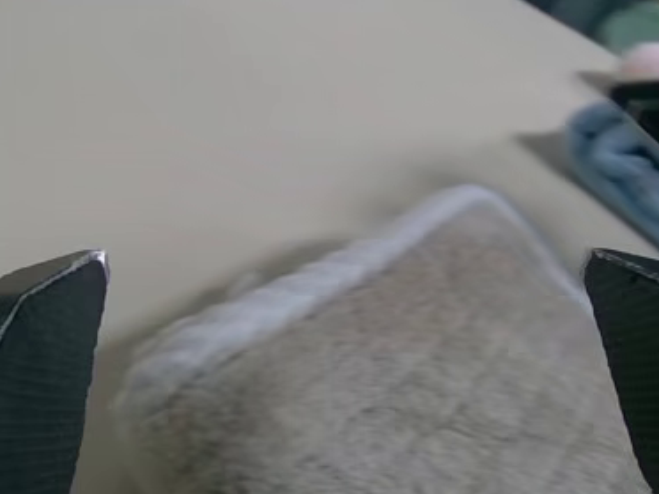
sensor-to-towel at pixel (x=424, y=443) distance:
14.2 centimetres
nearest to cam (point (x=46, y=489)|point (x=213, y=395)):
point (x=46, y=489)
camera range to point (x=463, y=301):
19.1 centimetres
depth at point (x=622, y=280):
9.3 centimetres
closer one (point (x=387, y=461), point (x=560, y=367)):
point (x=387, y=461)
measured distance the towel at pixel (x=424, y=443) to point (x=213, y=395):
4.5 centimetres
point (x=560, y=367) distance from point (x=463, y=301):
3.0 centimetres
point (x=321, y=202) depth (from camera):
25.7 centimetres
